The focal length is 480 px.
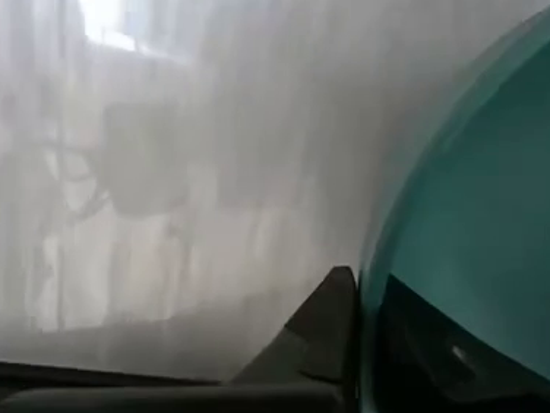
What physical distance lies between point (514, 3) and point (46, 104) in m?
0.153

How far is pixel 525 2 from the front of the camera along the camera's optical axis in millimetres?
147

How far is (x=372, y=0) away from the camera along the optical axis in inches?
5.65

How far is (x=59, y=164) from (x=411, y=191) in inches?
4.81

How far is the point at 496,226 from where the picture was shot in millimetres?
120

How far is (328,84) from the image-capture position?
15.0 cm

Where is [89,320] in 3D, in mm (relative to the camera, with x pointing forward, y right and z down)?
(171, -64, 40)

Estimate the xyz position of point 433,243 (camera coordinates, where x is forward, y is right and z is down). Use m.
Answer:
(0.118, 0.041, 0.010)

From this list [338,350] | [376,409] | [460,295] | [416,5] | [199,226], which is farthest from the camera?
[199,226]

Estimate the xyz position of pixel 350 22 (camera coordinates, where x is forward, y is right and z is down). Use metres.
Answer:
(0.145, 0.023, -0.057)

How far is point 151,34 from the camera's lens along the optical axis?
14.8 centimetres

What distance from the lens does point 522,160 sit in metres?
0.114

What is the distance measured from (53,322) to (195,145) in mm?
79

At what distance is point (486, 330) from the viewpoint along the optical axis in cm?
12.8

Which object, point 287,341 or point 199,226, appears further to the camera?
point 199,226

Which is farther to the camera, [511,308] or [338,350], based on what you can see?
[511,308]

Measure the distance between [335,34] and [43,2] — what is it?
8.7cm

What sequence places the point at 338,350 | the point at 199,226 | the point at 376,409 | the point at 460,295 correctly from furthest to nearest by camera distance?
the point at 199,226 → the point at 460,295 → the point at 376,409 → the point at 338,350

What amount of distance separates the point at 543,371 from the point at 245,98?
12.2 centimetres

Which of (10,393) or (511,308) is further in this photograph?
(10,393)

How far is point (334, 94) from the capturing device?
5.94 inches

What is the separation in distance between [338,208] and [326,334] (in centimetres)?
9.8

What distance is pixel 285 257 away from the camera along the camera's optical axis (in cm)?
17.3
